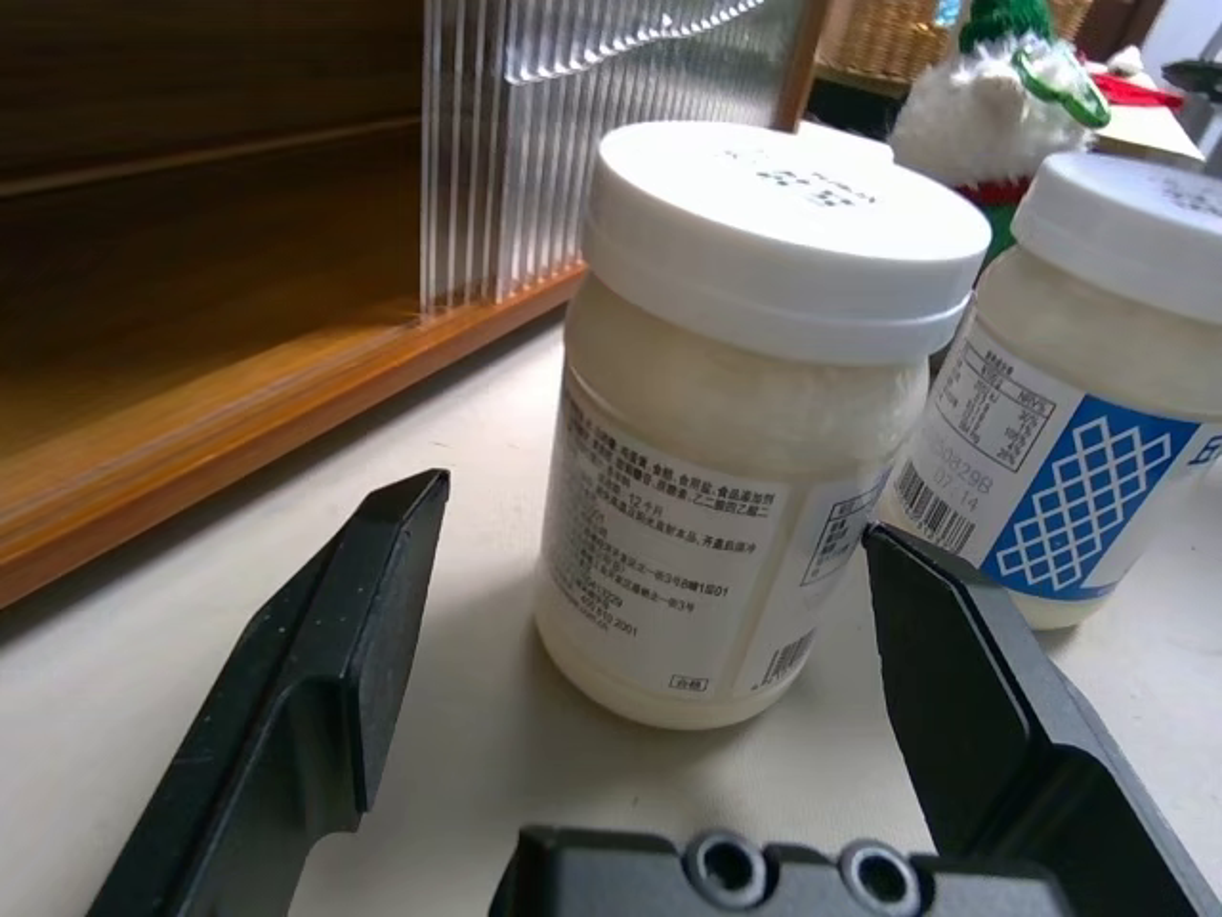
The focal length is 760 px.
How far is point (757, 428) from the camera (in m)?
0.103
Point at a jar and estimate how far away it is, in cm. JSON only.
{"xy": [770, 297], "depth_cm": 9.4}
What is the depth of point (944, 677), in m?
0.088
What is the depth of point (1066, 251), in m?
0.144
